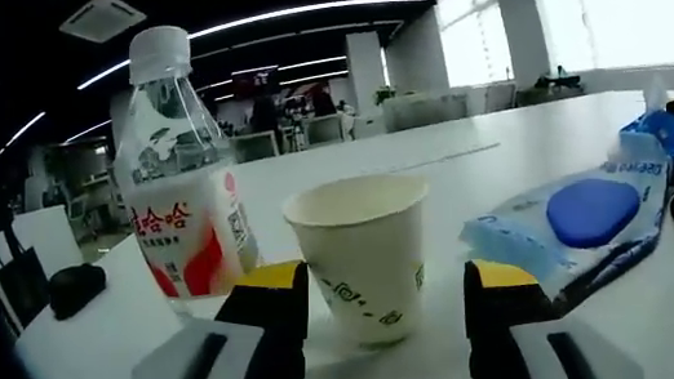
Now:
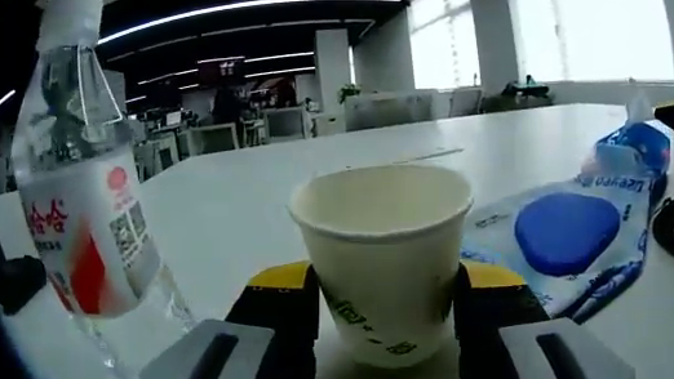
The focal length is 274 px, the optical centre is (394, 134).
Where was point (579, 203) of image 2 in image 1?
[603, 187]
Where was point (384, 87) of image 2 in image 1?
[418, 86]
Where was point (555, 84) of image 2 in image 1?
[587, 73]
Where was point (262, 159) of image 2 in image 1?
[304, 163]
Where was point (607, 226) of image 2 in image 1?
[628, 206]
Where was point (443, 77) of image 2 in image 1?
[477, 73]
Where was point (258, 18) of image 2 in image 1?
[287, 27]
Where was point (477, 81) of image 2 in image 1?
[509, 75]
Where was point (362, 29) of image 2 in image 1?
[391, 30]
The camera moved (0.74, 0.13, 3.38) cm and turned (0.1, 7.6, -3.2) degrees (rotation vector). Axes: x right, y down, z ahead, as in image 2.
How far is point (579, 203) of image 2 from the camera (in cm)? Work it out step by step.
Same point in image 1: (603, 187)
Lens distortion: too large to triangulate
Depth ≈ 20.1 cm
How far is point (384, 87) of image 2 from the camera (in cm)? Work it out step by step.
Same point in image 1: (418, 86)
Lens distortion: small
Corrected for the turn = (418, 86) rotated by (-0.1, -7.6, 3.2) degrees = (384, 87)
Shift in x = 384 − 384 = 0 px, too small to triangulate
Depth ≈ 545.7 cm
